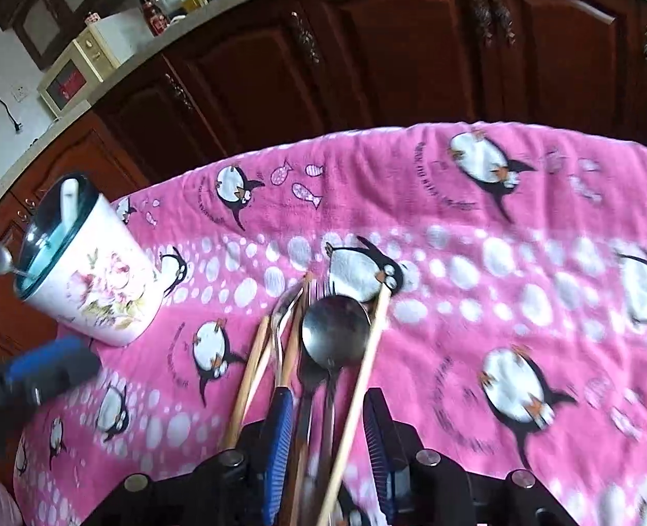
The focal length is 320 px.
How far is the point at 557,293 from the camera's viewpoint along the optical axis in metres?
0.144

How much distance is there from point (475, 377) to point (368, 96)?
751 millimetres

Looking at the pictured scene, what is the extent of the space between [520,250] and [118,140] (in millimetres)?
1244

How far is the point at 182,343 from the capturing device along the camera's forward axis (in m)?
0.222

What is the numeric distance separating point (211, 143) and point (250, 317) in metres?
0.881

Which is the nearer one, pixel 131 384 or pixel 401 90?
pixel 131 384

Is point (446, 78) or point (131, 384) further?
point (446, 78)

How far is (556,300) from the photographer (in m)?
0.142

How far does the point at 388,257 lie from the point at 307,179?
0.084m

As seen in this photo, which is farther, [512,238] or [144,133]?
[144,133]

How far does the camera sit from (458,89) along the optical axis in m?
0.632

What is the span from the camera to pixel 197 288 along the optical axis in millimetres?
256

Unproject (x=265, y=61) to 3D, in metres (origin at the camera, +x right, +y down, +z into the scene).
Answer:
(-0.143, -0.521, 0.684)

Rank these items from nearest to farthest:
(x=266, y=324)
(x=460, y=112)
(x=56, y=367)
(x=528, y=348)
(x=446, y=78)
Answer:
(x=56, y=367)
(x=528, y=348)
(x=266, y=324)
(x=446, y=78)
(x=460, y=112)

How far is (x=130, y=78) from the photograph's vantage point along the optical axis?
0.733m

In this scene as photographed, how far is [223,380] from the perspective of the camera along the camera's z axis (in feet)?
0.614

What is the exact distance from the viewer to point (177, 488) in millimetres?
61

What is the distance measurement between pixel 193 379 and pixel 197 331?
0.040m

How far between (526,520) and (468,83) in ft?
2.637

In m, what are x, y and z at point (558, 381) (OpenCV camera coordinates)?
(0.118, 0.053, 0.119)

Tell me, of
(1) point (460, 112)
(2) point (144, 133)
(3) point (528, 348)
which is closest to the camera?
(3) point (528, 348)

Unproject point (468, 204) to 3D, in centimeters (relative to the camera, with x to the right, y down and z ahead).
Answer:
(8.8, -3.9, 18.0)

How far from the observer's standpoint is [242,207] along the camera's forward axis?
9.88 inches
